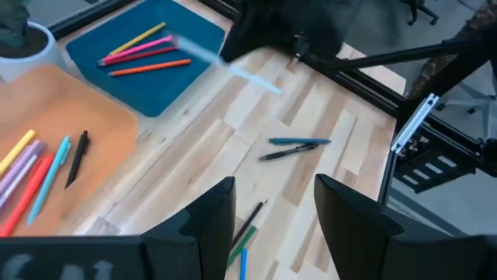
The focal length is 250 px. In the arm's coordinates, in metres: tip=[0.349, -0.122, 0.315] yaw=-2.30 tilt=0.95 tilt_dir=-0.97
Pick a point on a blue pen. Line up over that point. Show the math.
Blue pen: pixel (63, 151)
Where the gripper would land: (190, 268)
Gap right in the picture: about -0.220 m
Gap up in the picture: about 0.158 m
Picture right, in the arm's axes = (cos(yaw), sin(yaw)) = (cos(-2.30), sin(-2.30)) = (-0.666, -0.746)
Picture up, in the arm's axes = (-sin(yaw), cos(yaw)) = (0.746, -0.666)
Move = gap right * picture right + gap up * picture up = -0.220 * (-0.666, -0.746) + 0.158 * (0.746, -0.666) = (0.264, 0.059) m
Target = tip + move = (0.349, -0.122) + (0.264, 0.059) = (0.613, -0.063) m
Distance to move = sqrt(0.264^2 + 0.059^2) = 0.271 m
Lined up before moving (within 0.02 m)? 0.271 >= 0.02, so no
